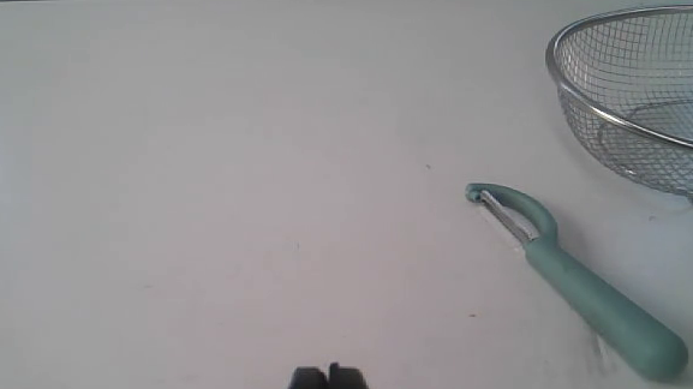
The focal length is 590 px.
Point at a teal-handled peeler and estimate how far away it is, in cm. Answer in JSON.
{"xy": [584, 289], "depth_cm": 29.3}
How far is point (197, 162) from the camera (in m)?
0.403
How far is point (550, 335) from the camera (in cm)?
29.0
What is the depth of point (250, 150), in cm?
41.5
